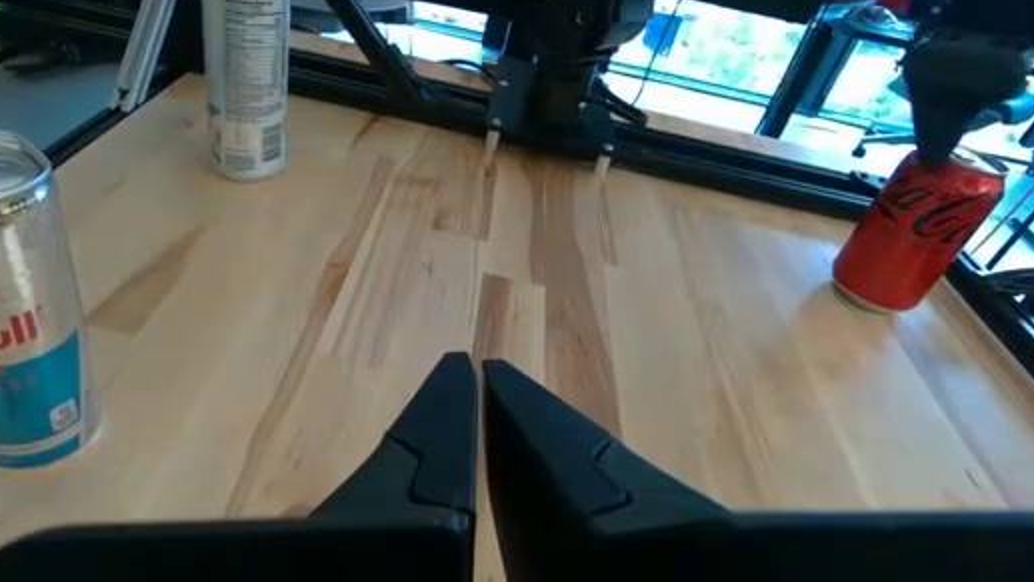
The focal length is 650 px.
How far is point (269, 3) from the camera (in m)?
0.418
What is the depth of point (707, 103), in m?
3.384
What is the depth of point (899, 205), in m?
0.467
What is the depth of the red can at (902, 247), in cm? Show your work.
Real size: about 12.5 cm
Edge pixels: (862, 305), (969, 155)
Apparent size = sqrt((969 - 862)^2 + (305 - 155)^2) = 184 px
Depth = focal length * real size / apparent size = 650 * 12.5 / 184 = 44.2 cm
